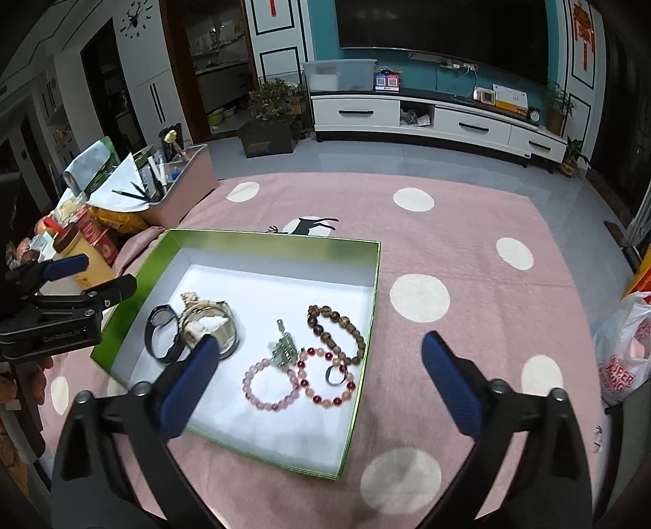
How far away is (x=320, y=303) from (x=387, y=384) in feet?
0.382

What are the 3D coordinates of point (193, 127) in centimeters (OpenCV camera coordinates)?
(-134.9, -144.2, 209.5)

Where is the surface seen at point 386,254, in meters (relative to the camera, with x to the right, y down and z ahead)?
(0.085, -0.013, 0.325)

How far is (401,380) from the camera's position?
215 mm

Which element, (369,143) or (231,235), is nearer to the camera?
(231,235)

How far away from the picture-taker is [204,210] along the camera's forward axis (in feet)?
1.478

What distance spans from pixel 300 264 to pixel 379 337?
0.119m

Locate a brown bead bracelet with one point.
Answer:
[336,328]

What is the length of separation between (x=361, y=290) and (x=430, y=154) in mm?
1585

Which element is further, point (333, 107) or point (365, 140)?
point (365, 140)

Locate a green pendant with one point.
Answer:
(285, 346)

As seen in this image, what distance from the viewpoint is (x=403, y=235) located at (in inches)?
13.59

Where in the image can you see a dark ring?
[337,374]

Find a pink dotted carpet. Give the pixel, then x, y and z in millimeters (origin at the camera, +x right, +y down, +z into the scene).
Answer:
(448,244), at (180, -28, 325)

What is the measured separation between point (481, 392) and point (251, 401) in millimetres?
211

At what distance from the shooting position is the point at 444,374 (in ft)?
0.282

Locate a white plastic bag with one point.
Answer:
(623, 358)

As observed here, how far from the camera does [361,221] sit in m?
0.377

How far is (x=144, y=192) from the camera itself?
1.282 feet

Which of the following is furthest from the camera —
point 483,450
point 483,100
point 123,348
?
point 483,100

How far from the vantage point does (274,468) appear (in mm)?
167

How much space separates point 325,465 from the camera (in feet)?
0.544
